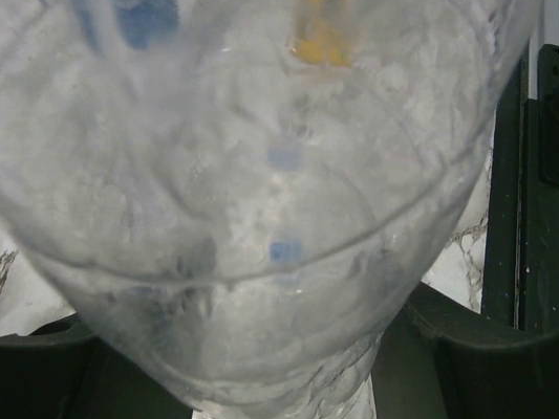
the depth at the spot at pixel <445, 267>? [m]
About 0.347 m.
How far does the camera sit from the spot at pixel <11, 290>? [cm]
About 32.7 cm.
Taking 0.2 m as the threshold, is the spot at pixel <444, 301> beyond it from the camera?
No.
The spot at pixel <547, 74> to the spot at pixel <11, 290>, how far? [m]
About 0.570 m.
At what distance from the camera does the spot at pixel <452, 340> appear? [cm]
About 6.1 cm.
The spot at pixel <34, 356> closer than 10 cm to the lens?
Yes.
